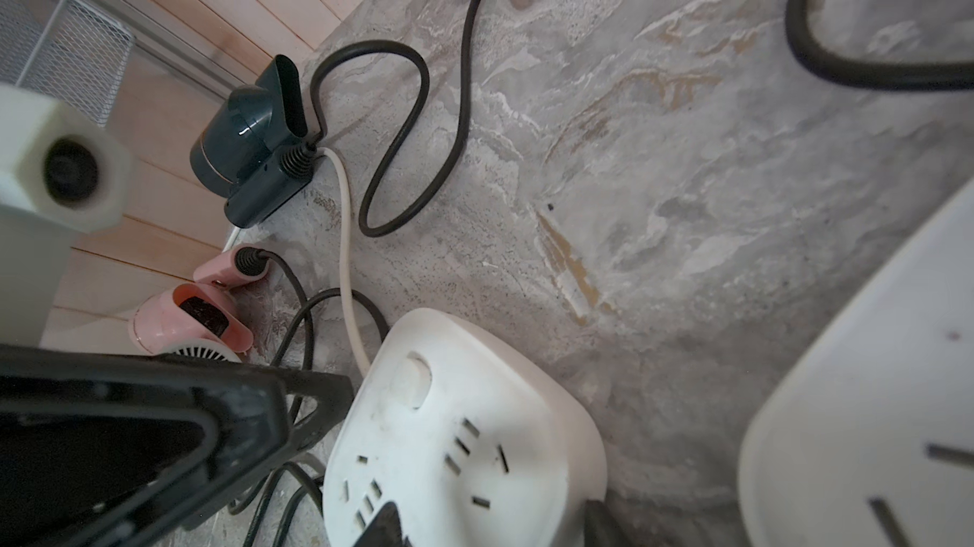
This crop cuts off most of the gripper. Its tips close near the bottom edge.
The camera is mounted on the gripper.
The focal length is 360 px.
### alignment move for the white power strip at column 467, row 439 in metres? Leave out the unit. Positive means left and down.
[+0.009, -0.010]

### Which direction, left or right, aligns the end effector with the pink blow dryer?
left

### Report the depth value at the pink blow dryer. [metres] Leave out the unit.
0.299

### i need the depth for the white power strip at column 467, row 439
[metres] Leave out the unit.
0.107

